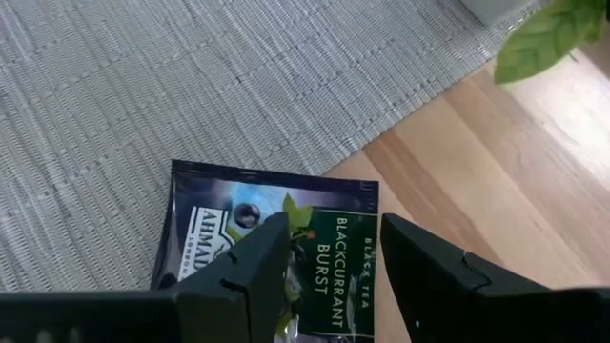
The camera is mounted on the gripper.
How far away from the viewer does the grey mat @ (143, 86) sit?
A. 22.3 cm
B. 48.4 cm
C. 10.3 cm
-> C
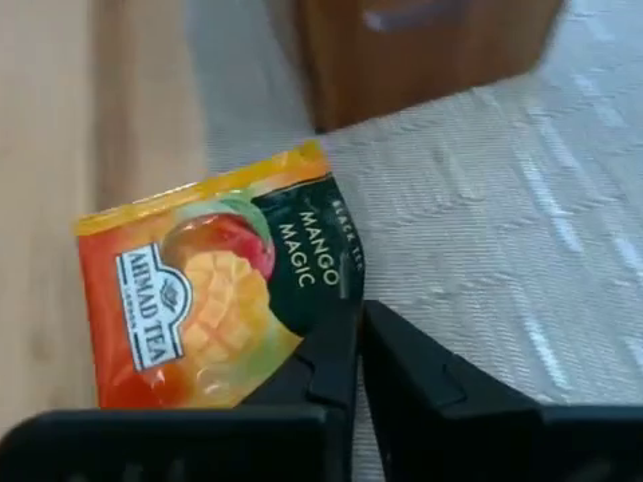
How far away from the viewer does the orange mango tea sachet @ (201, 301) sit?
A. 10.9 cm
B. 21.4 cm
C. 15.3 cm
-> A
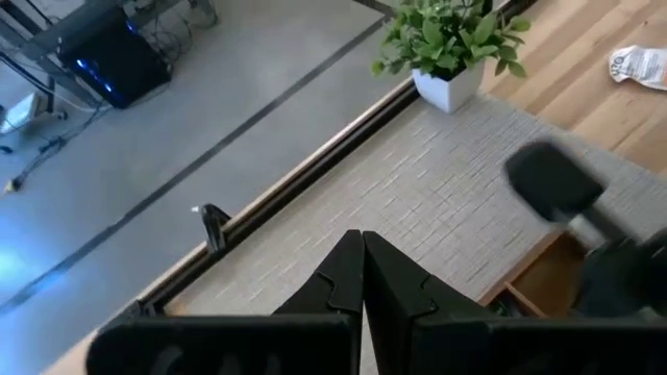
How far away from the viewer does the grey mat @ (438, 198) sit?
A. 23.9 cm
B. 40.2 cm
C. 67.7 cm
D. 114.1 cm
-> B
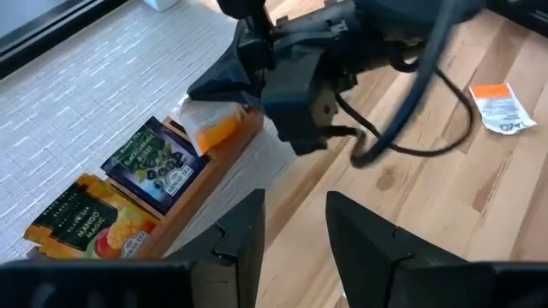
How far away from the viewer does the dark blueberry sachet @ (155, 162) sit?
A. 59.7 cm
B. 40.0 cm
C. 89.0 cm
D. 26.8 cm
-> D
